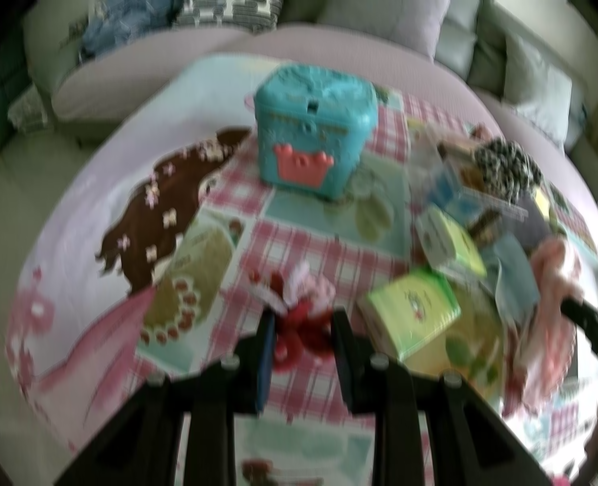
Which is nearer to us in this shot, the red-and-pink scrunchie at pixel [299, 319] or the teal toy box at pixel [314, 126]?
red-and-pink scrunchie
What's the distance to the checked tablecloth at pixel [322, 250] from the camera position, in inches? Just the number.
6.9
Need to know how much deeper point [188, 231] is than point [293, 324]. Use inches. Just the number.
2.4
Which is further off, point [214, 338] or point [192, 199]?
point [192, 199]
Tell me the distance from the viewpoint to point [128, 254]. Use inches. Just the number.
6.1
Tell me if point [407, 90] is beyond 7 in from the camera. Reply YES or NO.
YES.
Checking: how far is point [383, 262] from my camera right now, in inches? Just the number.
6.9
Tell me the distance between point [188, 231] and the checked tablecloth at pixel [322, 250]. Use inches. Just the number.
4.0
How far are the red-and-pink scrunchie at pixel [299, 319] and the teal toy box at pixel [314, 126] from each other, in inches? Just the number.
4.3
